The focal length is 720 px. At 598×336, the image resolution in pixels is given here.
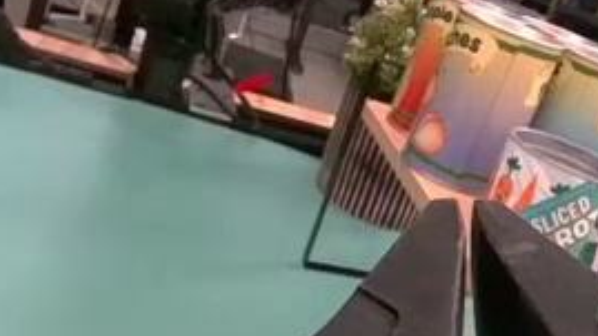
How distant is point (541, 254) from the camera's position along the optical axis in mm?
80

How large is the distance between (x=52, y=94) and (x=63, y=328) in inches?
12.47

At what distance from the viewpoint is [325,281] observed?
0.533m

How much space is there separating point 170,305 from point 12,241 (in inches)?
4.01

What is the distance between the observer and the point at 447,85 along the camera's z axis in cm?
41.0

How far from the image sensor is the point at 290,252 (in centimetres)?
55.4

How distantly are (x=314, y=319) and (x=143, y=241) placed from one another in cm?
12.6

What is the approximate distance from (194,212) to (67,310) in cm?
15.2

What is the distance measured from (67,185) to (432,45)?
27.5cm

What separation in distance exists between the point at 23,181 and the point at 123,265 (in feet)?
0.355

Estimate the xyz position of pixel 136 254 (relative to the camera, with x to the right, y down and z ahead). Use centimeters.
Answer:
(-10.2, 5.5, 49.3)

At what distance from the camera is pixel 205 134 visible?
0.703 m

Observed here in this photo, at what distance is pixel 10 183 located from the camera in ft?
1.718

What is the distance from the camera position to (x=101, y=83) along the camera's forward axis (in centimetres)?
73.7

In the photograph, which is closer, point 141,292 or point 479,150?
point 479,150

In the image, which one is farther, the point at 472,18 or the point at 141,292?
the point at 141,292

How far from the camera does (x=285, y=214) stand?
23.90 inches

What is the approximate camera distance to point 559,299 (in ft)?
0.231

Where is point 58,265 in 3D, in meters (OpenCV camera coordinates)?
(-0.139, 0.057, 0.460)

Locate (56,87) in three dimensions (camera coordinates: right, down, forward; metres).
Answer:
(-0.215, -0.074, 0.690)
